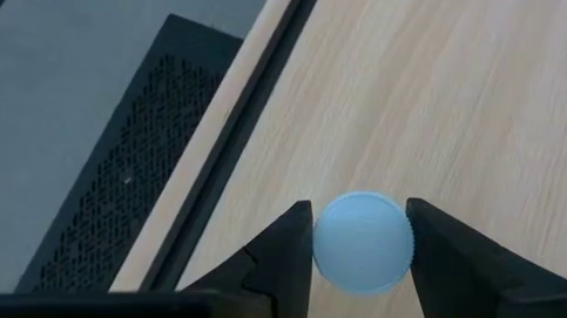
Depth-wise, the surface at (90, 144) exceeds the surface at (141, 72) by 60 cm.
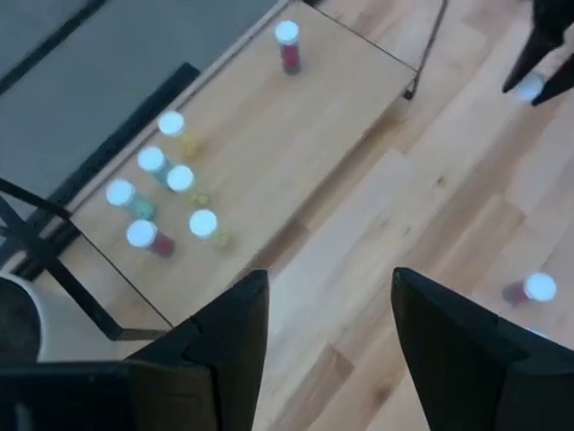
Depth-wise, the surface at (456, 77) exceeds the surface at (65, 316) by 15 cm.
